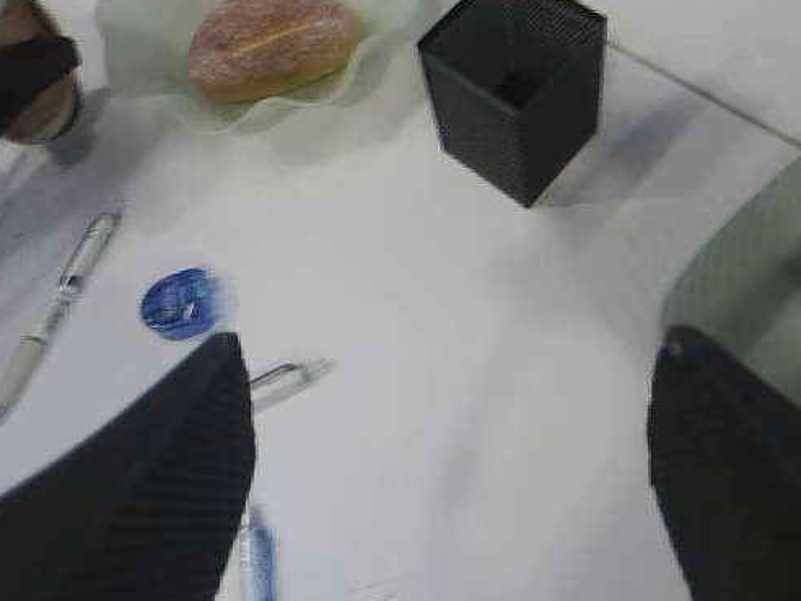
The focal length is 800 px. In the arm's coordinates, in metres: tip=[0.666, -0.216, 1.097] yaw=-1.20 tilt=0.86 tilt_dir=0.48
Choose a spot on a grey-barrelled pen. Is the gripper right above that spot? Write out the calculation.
Grey-barrelled pen: at (31, 349)
Spot straight below the gripper: (516, 490)
Gap right in the image ≈ -0.282 m
Gap up in the image ≈ 0.086 m
Image right, in the arm's axes = (cos(yaw), sin(yaw)) = (cos(-1.20), sin(-1.20)) = (0.362, -0.932)
Image up, in the arm's axes = (-sin(yaw), cos(yaw)) = (0.932, 0.362)
Move = gap right * image right + gap up * image up = -0.282 * (0.362, -0.932) + 0.086 * (0.932, 0.362) = (-0.022, 0.294) m
Target = tip + move = (0.666, -0.216) + (-0.022, 0.294) = (0.644, 0.078) m
Distance to move = sqrt((-0.022)^2 + 0.294^2) = 0.295 m
Lined up (within 0.02 m)? 0.295 >= 0.02, so no
